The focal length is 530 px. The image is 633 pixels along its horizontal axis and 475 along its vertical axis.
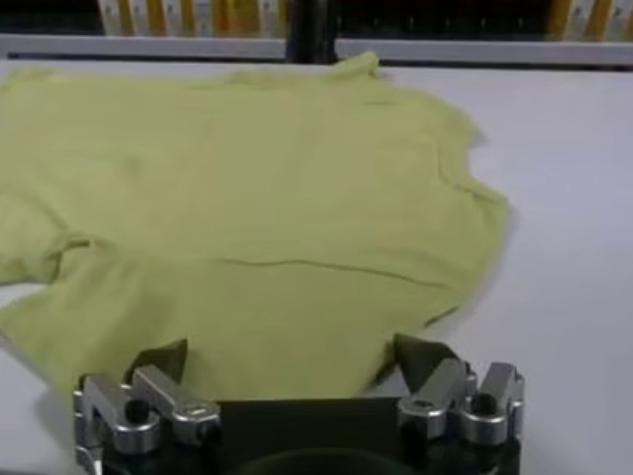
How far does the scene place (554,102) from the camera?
0.555 m

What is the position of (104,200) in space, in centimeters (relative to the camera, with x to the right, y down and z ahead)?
(-14.6, -2.6, 35.4)

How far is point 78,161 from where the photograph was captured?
40.5 centimetres

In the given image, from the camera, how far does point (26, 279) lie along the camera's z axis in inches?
10.89

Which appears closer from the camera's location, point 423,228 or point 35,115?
point 423,228

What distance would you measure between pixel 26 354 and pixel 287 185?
20.6cm

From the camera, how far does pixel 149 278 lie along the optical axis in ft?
0.871

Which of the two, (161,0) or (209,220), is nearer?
(209,220)

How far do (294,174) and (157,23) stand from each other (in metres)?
0.934

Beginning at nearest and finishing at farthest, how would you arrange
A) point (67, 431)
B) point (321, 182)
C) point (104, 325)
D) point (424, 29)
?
point (67, 431) → point (104, 325) → point (321, 182) → point (424, 29)

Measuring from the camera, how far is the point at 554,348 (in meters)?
0.248

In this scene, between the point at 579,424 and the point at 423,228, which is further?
the point at 423,228

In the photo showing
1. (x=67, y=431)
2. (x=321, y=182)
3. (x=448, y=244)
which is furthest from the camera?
(x=321, y=182)

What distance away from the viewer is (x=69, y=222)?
0.327 meters

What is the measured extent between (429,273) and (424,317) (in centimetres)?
3.9

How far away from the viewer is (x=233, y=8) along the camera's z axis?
112.9 centimetres

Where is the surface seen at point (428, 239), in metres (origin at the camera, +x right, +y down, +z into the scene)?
(0.065, 0.001, 0.315)

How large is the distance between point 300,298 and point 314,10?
2.921 feet

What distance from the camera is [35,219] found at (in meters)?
0.328

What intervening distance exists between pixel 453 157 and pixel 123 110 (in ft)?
1.030

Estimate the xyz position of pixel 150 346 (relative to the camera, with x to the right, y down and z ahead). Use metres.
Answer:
(-0.074, 0.049, 0.231)

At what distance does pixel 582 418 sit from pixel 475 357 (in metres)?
0.046

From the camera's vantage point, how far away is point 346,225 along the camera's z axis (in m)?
0.327
